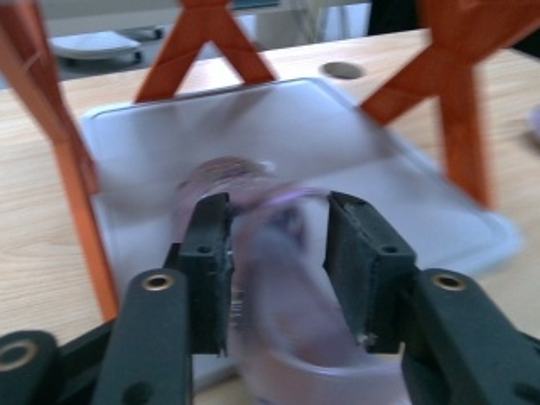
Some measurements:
Q: Out of point 228,59 and the lilac sandal seen at 279,279, which one is the farther away?
A: point 228,59
Q: Which has the larger distance to the camera, point 410,162 or point 29,240?
A: point 410,162
Q: Which is closer to the camera if you compare point 233,83 and point 473,193?
A: point 473,193
Q: I need to know which is nearer the camera, point 395,181 or point 179,76.
A: point 395,181
